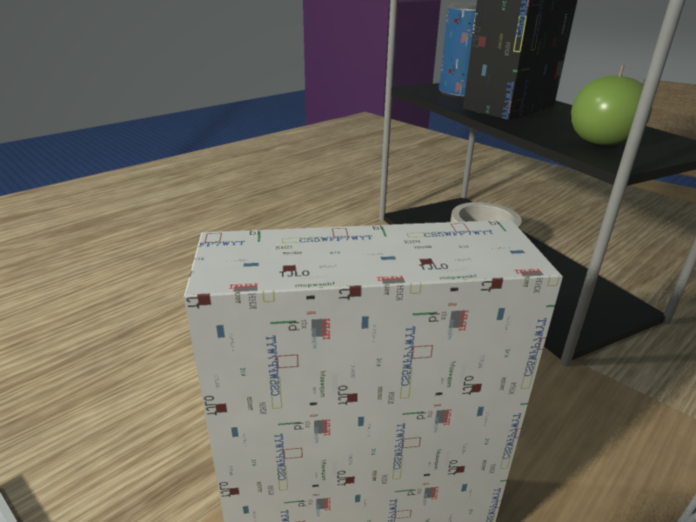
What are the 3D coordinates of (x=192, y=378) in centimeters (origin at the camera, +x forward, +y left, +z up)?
(50.7, 15.6, -11.7)

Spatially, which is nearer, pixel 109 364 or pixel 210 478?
pixel 210 478

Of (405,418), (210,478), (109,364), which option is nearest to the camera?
(405,418)

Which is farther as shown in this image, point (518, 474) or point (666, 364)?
point (666, 364)

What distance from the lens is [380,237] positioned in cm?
27.4

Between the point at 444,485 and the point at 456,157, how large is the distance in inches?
34.77

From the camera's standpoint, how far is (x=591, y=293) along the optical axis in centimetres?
48.4

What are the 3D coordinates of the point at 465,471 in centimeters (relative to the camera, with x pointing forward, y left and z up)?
(31.2, -7.3, -13.0)

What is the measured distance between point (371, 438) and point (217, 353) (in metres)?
0.104

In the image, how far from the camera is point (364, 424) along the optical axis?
27.9 centimetres

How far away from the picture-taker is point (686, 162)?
0.465 meters

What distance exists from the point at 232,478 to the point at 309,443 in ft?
0.166

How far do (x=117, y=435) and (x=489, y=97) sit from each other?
52.3 cm

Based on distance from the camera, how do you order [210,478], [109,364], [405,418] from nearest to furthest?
[405,418] < [210,478] < [109,364]

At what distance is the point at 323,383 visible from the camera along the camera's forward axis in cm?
26.0

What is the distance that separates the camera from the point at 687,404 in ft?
1.600

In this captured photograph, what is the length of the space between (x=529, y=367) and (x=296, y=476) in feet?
0.481

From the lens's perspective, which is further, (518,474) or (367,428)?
(518,474)

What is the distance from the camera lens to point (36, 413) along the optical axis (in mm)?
464

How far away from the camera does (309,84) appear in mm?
1806

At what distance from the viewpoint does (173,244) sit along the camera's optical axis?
2.436 ft

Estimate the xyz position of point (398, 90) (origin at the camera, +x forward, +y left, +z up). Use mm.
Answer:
(704, -70, 237)

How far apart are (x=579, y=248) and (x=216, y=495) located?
60.8 cm
